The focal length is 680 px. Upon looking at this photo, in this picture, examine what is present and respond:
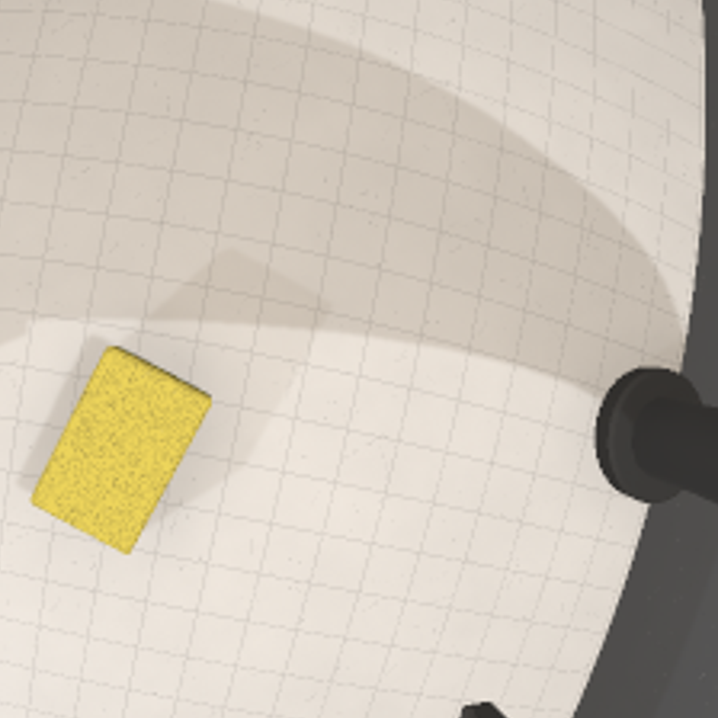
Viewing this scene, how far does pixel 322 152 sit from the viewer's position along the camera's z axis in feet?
1.31

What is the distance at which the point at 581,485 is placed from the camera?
44.3cm

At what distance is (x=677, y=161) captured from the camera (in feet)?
1.50

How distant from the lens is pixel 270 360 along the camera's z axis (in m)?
0.39

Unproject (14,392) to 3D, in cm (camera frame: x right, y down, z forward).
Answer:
(-20.0, 1.6, 36.0)

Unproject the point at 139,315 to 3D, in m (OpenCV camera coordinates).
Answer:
(-0.125, -0.027, 0.376)

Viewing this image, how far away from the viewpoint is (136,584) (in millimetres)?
378

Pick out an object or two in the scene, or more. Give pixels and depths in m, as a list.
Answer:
- sponge (120, 447): 0.340 m

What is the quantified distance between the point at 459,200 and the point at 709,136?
44.4 centimetres

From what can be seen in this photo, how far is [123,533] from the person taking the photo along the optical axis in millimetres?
341

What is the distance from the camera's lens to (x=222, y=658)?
0.39 m

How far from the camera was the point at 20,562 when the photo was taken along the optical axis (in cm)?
36.1
